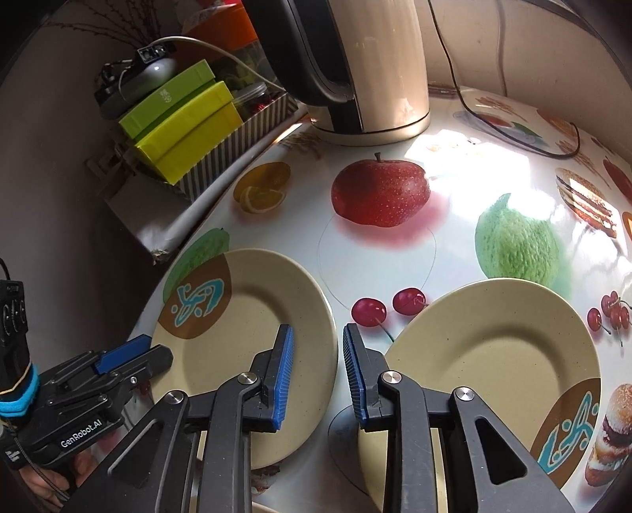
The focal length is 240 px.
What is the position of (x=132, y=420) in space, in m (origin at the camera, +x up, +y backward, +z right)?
(-0.145, -0.147, -0.174)

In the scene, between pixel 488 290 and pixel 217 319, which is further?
pixel 217 319

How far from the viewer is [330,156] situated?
0.744 ft

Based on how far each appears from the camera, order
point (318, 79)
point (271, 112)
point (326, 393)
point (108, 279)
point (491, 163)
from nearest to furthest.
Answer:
point (326, 393), point (318, 79), point (491, 163), point (271, 112), point (108, 279)

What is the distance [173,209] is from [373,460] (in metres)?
0.344

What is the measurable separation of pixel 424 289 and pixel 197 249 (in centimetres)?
20.1

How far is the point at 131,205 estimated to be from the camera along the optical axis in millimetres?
389

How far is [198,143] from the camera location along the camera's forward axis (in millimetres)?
274

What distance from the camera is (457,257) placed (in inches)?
5.43

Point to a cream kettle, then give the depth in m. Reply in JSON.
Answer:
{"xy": [379, 66], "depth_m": 0.148}

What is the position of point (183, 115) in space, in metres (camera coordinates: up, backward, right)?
(0.198, -0.235, -0.171)

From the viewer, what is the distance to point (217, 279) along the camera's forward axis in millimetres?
170

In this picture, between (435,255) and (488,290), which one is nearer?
(488,290)

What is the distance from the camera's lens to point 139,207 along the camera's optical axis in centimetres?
35.5

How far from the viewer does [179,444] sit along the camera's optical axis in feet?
0.153

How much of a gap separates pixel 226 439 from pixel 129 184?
0.694 meters

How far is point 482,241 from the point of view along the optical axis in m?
0.137

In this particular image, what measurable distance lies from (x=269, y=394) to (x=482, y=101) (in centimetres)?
40.9
